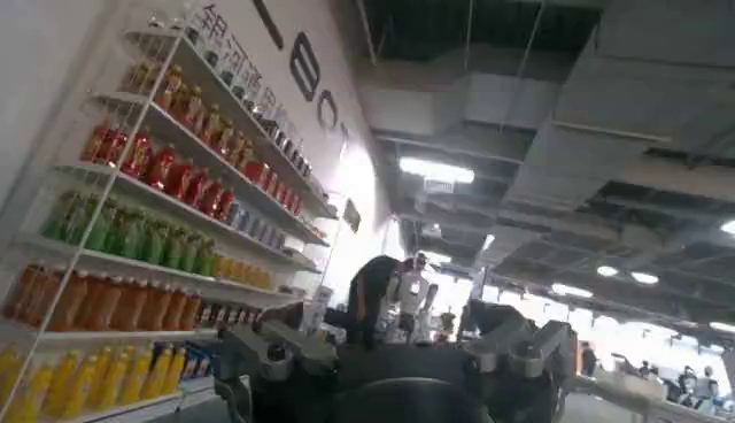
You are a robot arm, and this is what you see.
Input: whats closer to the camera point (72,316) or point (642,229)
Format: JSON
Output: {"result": "point (72,316)"}
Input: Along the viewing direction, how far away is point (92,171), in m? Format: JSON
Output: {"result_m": 1.48}
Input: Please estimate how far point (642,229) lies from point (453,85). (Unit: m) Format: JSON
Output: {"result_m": 4.28}
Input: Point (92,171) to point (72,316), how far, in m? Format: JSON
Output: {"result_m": 0.57}
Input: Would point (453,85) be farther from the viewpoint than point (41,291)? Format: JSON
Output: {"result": true}
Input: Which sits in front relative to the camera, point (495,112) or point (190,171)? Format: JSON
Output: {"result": "point (190,171)"}
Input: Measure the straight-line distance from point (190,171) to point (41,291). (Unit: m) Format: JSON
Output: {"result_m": 0.80}
